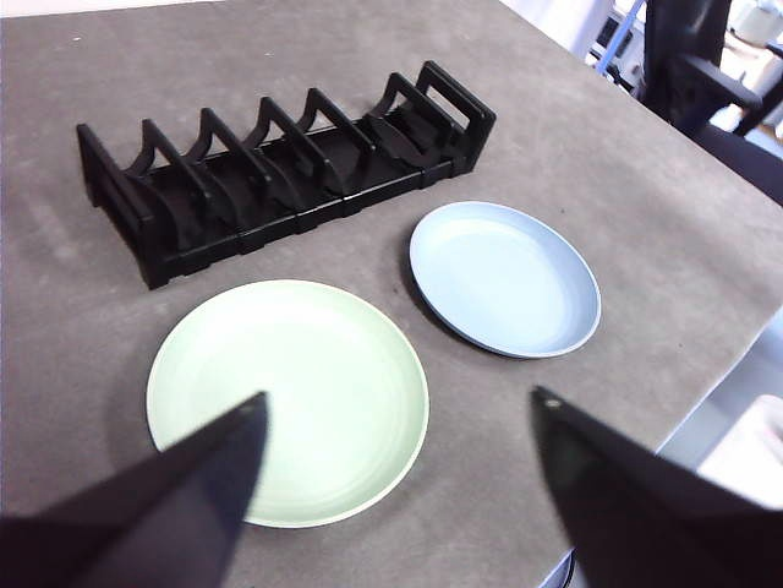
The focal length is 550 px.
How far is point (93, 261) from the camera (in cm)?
45.7
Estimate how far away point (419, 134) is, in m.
0.657
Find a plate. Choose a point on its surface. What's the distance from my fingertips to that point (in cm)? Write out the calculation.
Where the fingertips would meet: pixel (405, 428), depth ≈ 12.3 cm
Plate: pixel (338, 370), depth ≈ 44.8 cm
Ahead = object depth - fingertip depth = 44.8 - 12.3 = 32.5 cm
Right of the fingertips ≈ -5.2 cm
Down from the fingertips ≈ 3.2 cm
Total distance = sqrt(ahead^2 + right^2 + down^2) = sqrt(32.5^2 + (-5.2)^2 + 3.2^2) = 33.1 cm
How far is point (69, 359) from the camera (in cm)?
40.0
